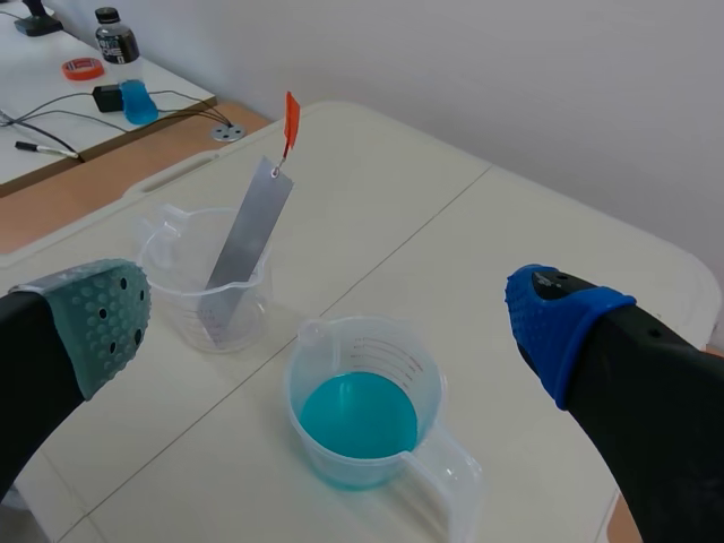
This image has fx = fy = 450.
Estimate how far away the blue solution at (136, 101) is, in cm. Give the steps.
Real span ≈ 6.2 cm
Opposite edges: (123, 108), (149, 96)
Apparent span = √((149 − 123)² + (108 − 96)²) = 29 px
Depth = focal length × real span ÷ apparent span = 450 × 6.2 ÷ 29 = 96.2 cm
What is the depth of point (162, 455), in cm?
30.2
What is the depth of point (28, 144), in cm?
89.0
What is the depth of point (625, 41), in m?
0.520
